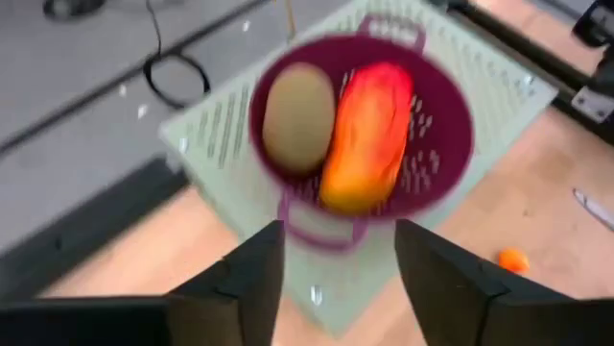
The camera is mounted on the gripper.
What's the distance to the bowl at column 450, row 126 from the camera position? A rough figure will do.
Depth: 0.22 metres.
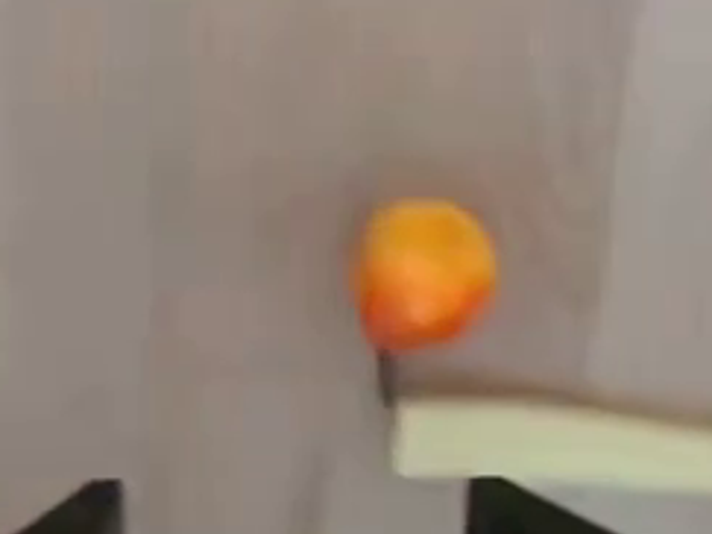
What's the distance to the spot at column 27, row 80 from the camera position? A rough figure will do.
Depth: 0.22 metres.
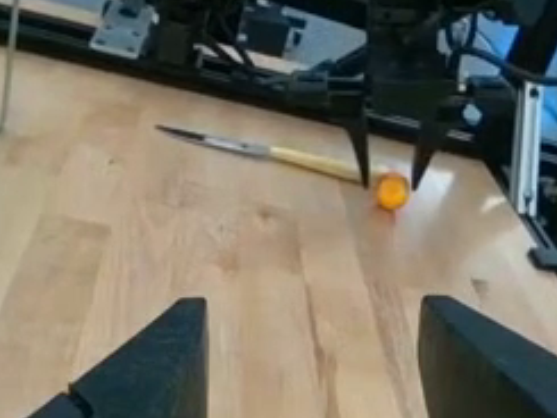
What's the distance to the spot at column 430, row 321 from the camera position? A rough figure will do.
Depth: 0.10 metres.
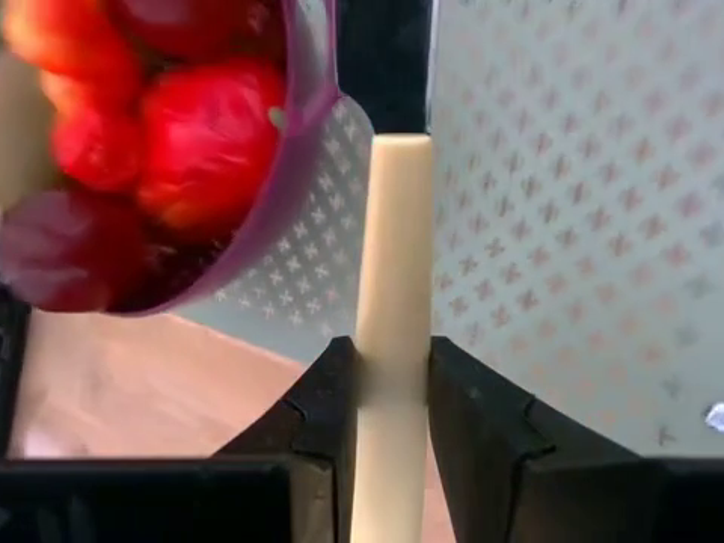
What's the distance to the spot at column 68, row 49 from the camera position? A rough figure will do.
Depth: 0.15 metres.
